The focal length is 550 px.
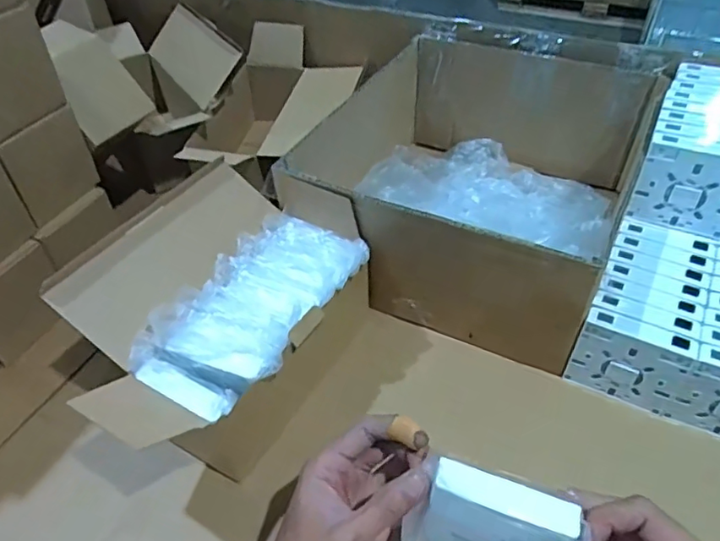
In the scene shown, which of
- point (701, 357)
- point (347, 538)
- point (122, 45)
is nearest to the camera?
point (347, 538)

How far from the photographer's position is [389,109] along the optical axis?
69.4 cm

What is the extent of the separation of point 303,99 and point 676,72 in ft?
1.431

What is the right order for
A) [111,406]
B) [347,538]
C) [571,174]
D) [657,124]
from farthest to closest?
[571,174]
[657,124]
[111,406]
[347,538]

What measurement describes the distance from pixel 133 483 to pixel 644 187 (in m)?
0.535

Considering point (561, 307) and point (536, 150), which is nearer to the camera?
point (561, 307)

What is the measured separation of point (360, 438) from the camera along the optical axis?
36.0 cm

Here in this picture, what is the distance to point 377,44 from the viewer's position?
741mm

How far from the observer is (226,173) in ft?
1.801

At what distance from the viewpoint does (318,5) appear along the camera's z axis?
2.443 feet

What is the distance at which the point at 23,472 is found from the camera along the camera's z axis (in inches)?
18.52

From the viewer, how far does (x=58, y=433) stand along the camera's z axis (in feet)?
1.628

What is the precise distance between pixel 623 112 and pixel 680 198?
7.03 inches

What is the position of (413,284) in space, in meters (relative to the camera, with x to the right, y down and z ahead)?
(0.051, 0.013, 0.525)

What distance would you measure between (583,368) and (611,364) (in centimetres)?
2.6

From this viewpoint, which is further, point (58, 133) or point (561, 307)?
point (58, 133)

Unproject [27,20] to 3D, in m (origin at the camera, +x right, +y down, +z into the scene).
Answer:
(-0.296, -0.223, 0.489)

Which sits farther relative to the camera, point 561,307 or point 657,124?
point 657,124

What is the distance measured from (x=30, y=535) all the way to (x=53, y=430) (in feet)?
0.303

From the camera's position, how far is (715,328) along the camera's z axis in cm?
45.3

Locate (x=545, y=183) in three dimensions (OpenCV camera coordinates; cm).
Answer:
(23.3, -10.9, 69.1)

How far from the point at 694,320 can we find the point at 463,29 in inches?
17.07

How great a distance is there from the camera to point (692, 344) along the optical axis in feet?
1.445
